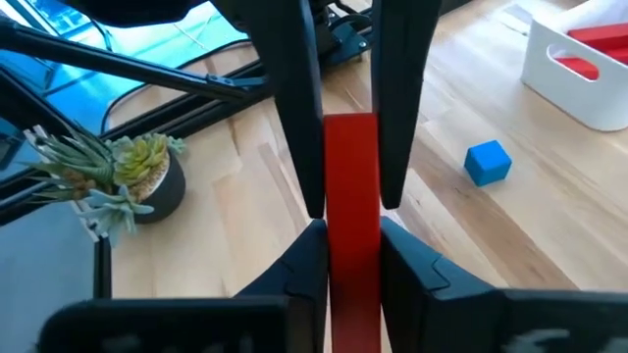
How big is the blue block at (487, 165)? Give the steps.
Physical size ≈ 3.8 cm
Opposite edges: (481, 144), (493, 181)
Size in the image = √((493 - 481)² + (181 - 144)²) = 39 px
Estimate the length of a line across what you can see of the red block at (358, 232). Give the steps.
Physical size ≈ 1.4 cm
Opposite edges: (328, 234), (380, 232)
Size in the image = √((380 - 328)² + (234 - 232)²) = 52 px
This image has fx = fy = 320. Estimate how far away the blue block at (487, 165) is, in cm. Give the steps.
Depth = focal length · physical size / size in the image = 320 · 3.8 / 39 = 31.2 cm
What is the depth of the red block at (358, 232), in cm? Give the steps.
Depth = focal length · physical size / size in the image = 320 · 1.4 / 52 = 8.6 cm
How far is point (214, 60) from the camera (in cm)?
57.8
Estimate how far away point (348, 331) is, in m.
0.09
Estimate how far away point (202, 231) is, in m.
0.37
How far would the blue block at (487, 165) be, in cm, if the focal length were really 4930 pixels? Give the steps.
Depth = focal length · physical size / size in the image = 4930 · 3.8 / 39 = 480.4 cm
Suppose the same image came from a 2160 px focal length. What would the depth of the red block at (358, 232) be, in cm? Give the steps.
Depth = focal length · physical size / size in the image = 2160 · 1.4 / 52 = 58.2 cm
